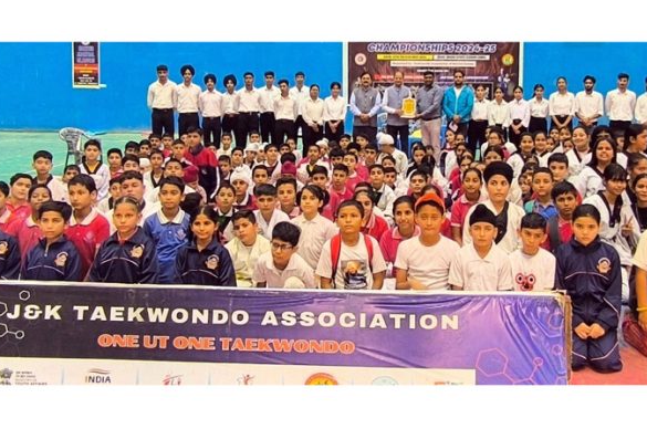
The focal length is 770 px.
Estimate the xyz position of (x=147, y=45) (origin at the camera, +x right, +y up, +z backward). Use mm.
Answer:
(-3086, 2961, -13566)

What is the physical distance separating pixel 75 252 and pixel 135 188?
158 cm

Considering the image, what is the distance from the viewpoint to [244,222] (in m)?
5.05

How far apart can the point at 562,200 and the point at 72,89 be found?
1025 cm

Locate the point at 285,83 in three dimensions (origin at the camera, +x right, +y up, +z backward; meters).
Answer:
(-0.52, 1.83, -10.74)

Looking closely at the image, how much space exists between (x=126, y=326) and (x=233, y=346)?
1.85 ft

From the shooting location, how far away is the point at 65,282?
406cm

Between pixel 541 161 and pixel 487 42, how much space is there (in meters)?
6.67

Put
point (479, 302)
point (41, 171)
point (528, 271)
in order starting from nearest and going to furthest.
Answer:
1. point (479, 302)
2. point (528, 271)
3. point (41, 171)

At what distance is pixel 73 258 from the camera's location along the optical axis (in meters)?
4.73

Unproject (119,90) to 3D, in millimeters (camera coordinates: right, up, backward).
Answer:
(-3625, 2217, -13777)

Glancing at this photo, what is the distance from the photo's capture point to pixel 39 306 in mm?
4027

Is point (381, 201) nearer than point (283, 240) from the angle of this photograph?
No

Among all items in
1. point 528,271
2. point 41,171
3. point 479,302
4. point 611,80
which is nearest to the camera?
point 479,302

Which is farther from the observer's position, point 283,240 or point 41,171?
point 41,171

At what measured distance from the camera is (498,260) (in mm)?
4644

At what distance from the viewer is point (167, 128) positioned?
1085cm

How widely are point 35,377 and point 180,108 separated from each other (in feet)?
23.5

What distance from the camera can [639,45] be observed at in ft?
44.7

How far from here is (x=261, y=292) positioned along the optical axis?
4.06 m

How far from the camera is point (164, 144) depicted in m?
8.74

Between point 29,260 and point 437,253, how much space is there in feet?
8.23
